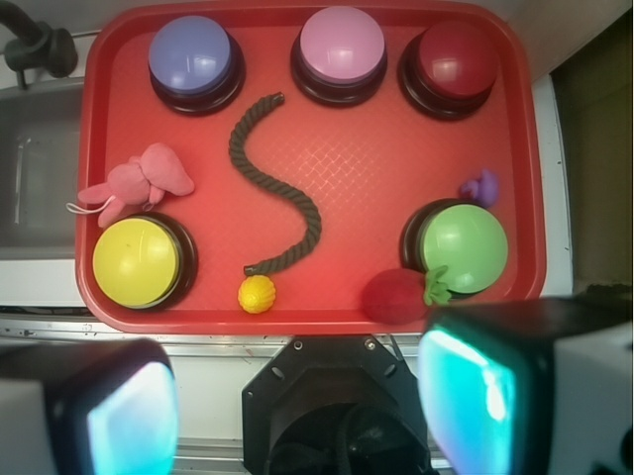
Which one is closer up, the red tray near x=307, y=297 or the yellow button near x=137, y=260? yellow button
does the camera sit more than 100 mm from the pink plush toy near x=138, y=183 yes
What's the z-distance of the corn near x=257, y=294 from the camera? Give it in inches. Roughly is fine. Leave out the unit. 10
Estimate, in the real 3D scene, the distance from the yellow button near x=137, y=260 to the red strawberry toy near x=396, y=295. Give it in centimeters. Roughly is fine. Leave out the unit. 20
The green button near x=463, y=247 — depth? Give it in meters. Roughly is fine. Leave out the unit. 0.25
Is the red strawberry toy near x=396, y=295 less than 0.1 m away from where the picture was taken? no
